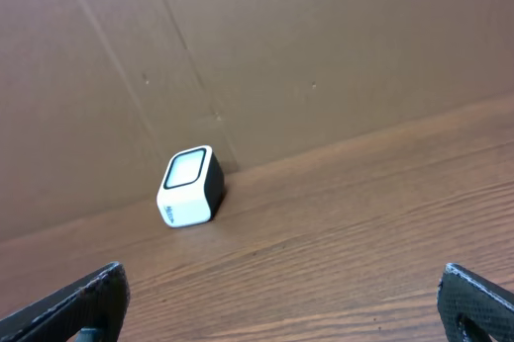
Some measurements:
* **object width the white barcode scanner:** 11.5 centimetres.
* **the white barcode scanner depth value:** 51.4 centimetres.
